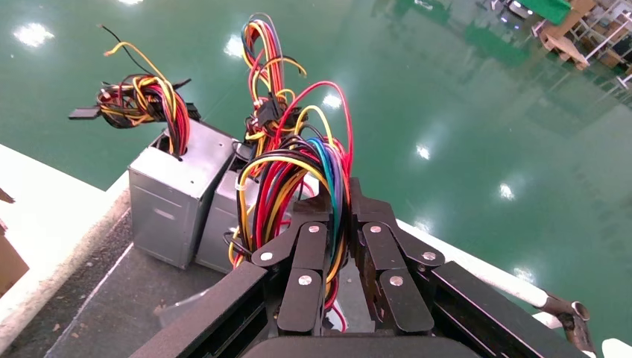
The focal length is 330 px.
[request] Compute the depth of the spot at pixel x=584, y=269 in camera coordinates. Give it in mm. No need to be exact. Return JSON.
[reply] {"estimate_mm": 1781}
[request] The spot at pixel x=393, y=230 — depth, in mm? No need to be exact. Return JSON.
[reply] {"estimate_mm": 115}
[request] camera to the spot at pixel x=129, y=104 distance pls
Give it in mm. No need to be exact. Return JSON.
[reply] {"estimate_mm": 339}
[request] Tell me the distance from the viewpoint to the spot at pixel x=256, y=297. Give it in mm. No need to be exact. Return JSON.
[reply] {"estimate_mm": 92}
[request] I'd like to know the distance between the spot at pixel x=95, y=294 and the spot at pixel x=23, y=71. Give it in mm. No need to be exact. Return JSON.
[reply] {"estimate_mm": 1379}
[request] the camera and the spot at pixel x=124, y=300 more than 460 mm apart? Return JSON.
[reply] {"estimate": false}
[request] Determine whether the spot at pixel x=23, y=71 or the spot at pixel x=95, y=294 is closer to the camera. Return JSON.
[reply] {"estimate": "spot at pixel x=95, y=294"}
